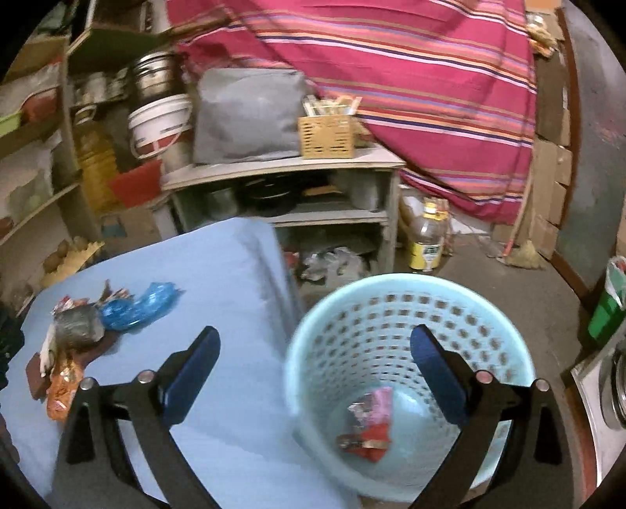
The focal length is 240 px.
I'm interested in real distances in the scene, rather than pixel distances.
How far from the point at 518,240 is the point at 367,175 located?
1.089 metres

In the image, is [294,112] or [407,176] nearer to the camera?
[294,112]

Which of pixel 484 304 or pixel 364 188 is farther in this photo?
pixel 364 188

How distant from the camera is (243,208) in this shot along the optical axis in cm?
86.8

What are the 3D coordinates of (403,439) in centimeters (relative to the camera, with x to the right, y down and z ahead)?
(13.7, 27.9, 27.0)

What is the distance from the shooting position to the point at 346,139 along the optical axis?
0.618m

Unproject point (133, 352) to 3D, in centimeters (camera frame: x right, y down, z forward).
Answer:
(-23.2, 12.3, 22.5)

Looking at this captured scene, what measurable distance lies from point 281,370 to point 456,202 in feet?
3.963

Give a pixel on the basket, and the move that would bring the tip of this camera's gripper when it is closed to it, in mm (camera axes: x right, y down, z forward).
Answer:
(407, 305), offset (121, 28, 165)

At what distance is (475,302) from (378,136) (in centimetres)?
86.1

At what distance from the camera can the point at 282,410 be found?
0.176 metres

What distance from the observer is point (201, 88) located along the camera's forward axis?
0.630 meters

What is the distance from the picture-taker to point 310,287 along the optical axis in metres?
1.013

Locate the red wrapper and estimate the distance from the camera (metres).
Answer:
(377, 431), 0.278 metres

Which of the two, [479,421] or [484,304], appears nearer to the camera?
[479,421]

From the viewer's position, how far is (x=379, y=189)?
732 mm

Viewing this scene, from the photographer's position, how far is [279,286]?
0.372m

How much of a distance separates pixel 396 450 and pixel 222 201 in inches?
34.62

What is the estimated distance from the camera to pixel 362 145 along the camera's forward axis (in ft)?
2.541
